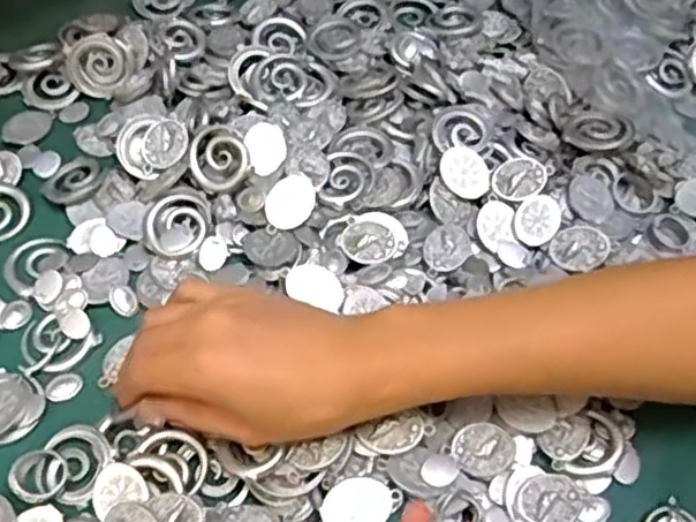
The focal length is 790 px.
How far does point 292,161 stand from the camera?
1.518 feet

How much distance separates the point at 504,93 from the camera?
0.51m

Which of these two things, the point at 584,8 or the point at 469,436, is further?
the point at 584,8

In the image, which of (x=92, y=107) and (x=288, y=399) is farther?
(x=92, y=107)

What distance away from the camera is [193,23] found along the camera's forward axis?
55.1cm

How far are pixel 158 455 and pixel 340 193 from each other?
0.18 m

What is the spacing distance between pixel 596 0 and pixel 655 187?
0.15m

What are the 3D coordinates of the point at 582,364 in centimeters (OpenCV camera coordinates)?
(10.0, 4.4, 34.0)

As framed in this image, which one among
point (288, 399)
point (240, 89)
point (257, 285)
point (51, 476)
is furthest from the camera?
point (240, 89)

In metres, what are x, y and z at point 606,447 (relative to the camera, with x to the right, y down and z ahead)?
(0.128, 0.093, 0.398)

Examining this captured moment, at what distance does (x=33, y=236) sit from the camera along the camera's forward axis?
1.513 ft

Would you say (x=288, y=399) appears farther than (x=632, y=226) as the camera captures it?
No

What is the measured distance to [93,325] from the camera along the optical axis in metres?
0.43

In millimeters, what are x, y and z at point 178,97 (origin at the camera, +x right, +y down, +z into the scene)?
(-112, -108, 521)

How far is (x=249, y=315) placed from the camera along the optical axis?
344 mm

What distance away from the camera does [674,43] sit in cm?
54.1

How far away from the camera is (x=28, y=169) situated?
19.26 inches

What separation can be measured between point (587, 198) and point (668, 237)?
0.163ft

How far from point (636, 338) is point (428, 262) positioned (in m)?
0.14

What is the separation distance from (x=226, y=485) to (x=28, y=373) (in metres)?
0.12

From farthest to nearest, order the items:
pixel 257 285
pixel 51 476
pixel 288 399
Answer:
1. pixel 257 285
2. pixel 51 476
3. pixel 288 399

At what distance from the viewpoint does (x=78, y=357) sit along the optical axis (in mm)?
419

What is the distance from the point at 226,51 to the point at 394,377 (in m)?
0.29
